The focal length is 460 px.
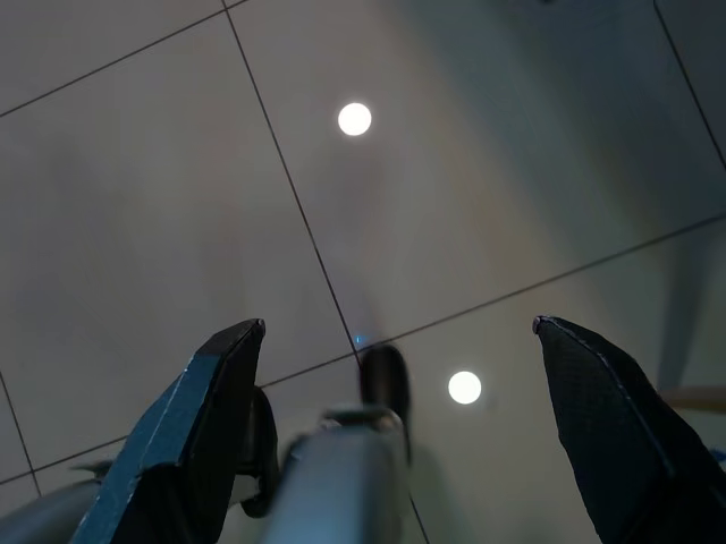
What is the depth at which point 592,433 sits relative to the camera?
0.086m

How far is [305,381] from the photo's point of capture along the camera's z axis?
68.0cm

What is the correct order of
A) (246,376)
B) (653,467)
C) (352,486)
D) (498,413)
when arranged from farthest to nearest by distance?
(498,413) > (352,486) > (246,376) > (653,467)

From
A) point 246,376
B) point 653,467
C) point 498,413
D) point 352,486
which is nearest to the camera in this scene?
point 653,467

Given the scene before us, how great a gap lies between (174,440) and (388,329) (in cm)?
61.6

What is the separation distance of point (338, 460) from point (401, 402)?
0.429m

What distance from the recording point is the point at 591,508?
8.6 cm

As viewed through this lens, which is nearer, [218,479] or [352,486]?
[218,479]

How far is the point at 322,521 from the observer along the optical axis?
0.193 meters

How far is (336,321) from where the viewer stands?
684mm

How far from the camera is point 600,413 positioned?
8.4 cm

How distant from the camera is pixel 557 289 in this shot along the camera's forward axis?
67.4cm

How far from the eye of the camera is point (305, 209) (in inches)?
27.53

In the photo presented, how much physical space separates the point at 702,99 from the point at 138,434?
855mm

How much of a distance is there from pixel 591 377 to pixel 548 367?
21mm

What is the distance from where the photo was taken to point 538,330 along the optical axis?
114 mm

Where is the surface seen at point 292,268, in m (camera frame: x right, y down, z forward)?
(-0.108, 0.003, 0.694)

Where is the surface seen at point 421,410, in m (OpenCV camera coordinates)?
(0.084, 0.211, 0.668)

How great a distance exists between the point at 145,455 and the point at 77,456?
799 mm

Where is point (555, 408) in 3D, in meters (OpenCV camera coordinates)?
(0.044, 0.032, 0.104)

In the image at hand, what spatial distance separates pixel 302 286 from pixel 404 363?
0.190 m

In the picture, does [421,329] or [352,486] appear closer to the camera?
[352,486]

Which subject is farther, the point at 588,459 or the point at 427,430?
the point at 427,430
